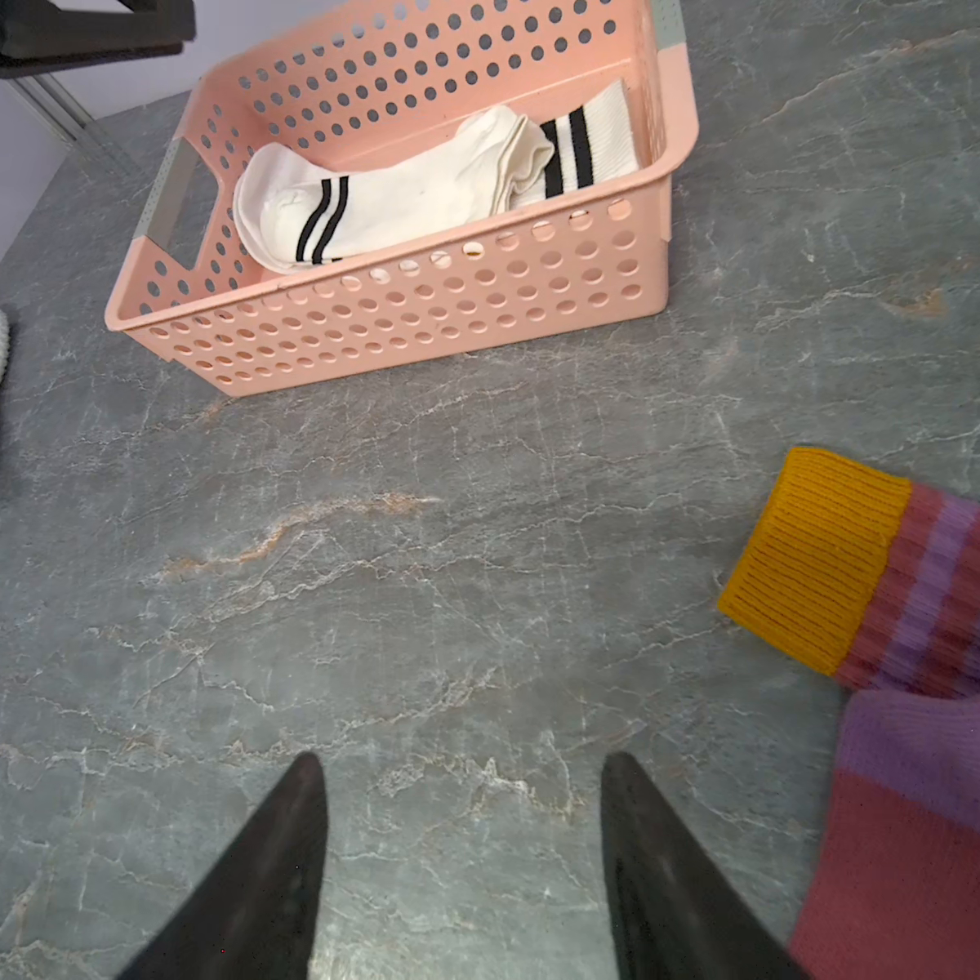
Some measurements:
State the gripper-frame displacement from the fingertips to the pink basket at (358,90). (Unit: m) Move 0.068 m left, 0.138 m up and 0.361 m forward.
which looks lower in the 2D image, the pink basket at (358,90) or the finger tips The finger tips are lower in the 2D image.
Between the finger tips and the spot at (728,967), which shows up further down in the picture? The spot at (728,967) is further down in the picture.
